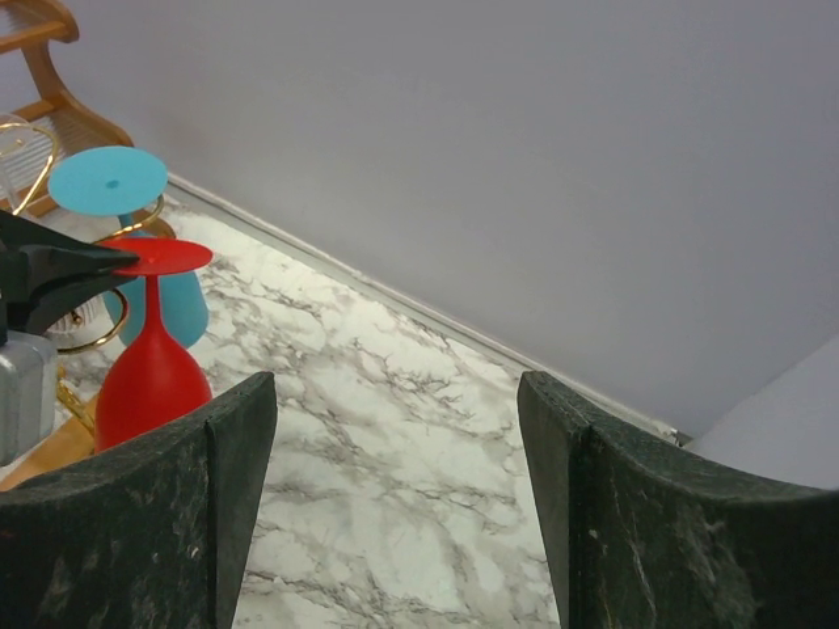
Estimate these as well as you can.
Query: State the distance between the gripper fingertips and the red goblet at pixel (155, 383). (Unit: cm)
Result: 25.8 centimeters
